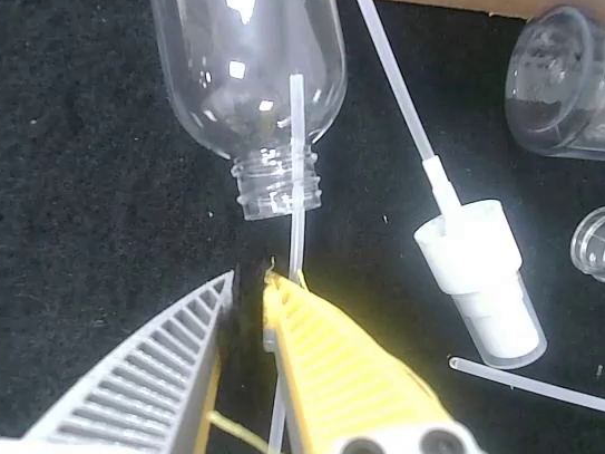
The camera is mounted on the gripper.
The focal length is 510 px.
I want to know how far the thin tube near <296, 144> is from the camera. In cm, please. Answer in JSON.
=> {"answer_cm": 11.5}
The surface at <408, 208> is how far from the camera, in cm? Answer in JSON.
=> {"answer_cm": 15.1}
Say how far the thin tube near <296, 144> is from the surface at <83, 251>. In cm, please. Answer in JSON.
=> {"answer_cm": 6.9}
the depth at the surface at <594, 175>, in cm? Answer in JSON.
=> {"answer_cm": 16.0}
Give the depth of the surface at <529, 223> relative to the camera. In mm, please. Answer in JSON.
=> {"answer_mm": 155}
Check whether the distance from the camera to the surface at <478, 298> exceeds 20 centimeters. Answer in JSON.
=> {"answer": false}
